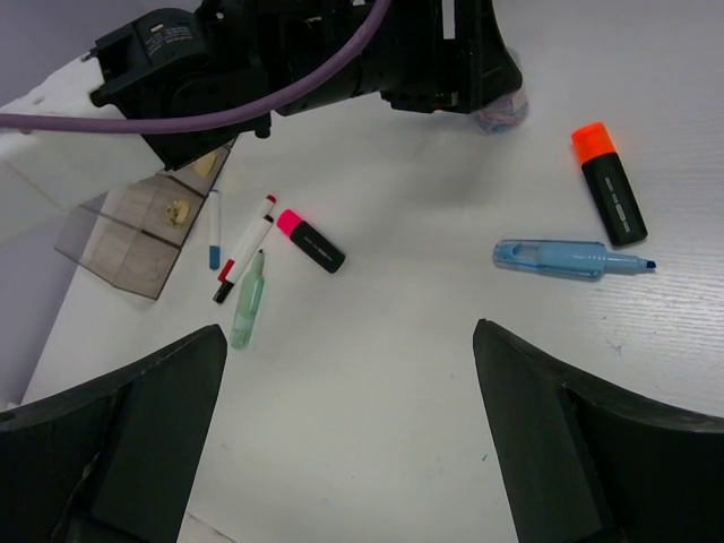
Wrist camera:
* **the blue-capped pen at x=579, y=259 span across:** 2.6 cm
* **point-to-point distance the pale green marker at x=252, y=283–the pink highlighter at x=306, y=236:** 8.5 cm
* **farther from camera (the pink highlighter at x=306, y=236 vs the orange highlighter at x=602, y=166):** the pink highlighter
